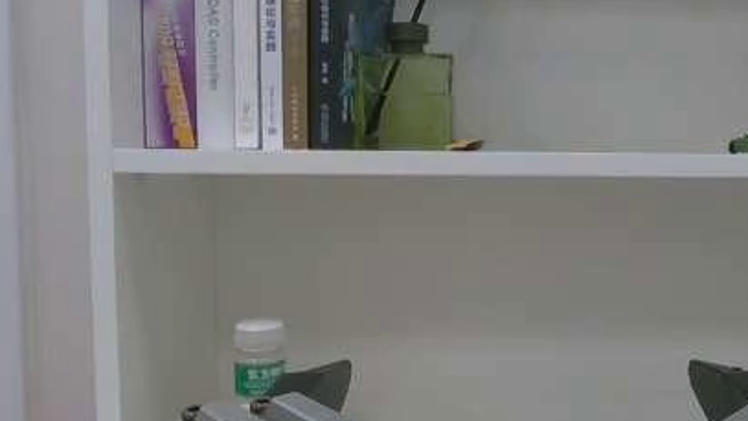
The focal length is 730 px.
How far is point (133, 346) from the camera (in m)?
0.572
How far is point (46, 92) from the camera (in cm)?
76.5
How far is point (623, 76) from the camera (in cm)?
79.3
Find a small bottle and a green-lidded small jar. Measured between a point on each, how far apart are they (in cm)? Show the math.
Small bottle: at (258, 337), depth ≈ 58.1 cm
Green-lidded small jar: at (405, 83), depth ≈ 66.2 cm
Difference across the image ≈ 24.3 cm
Depth difference = 66.2 − 58.1 = 8.1 cm
Distance = √(difference across the image² + depth difference²) = √(24.3² + 8.1²) = 25.6 cm
